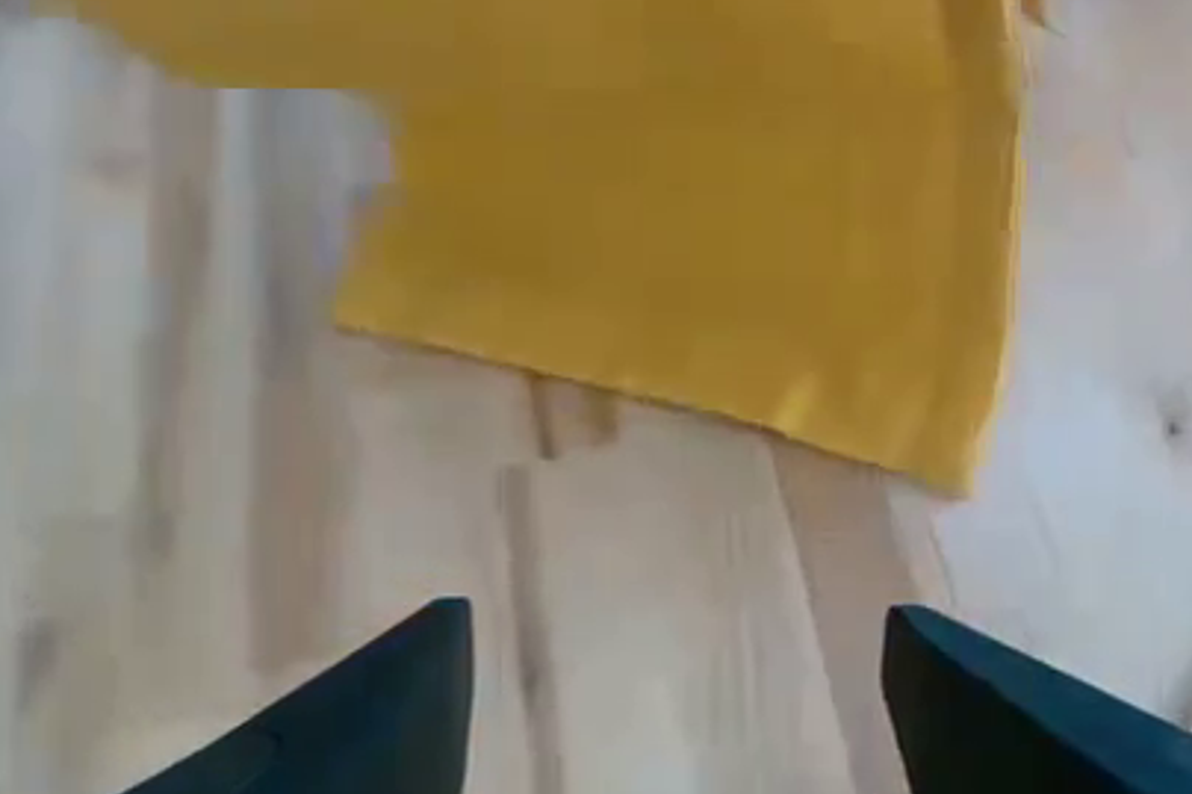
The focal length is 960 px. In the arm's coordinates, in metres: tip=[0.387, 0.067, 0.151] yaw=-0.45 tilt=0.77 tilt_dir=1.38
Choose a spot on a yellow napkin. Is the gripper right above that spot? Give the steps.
Yellow napkin: pixel (697, 225)
Where the gripper would land: (781, 771)
Error right in the image ~ -0.016 m
Error up in the image ~ 0.173 m
Image right, in the arm's axes = (cos(yaw), sin(yaw)) = (cos(-0.45), sin(-0.45)) = (0.900, -0.435)
Image up, in the arm's axes = (-sin(yaw), cos(yaw)) = (0.435, 0.900)
Move = error right * image right + error up * image up = -0.016 * (0.900, -0.435) + 0.173 * (0.435, 0.900) = (0.061, 0.163) m
Target = tip + move = (0.387, 0.067) + (0.061, 0.163) = (0.448, 0.230) m
Distance to move = sqrt(0.061**2 + 0.163**2) = 0.174 m
Lined up (within 0.02 m)? 0.174 >= 0.02, so no
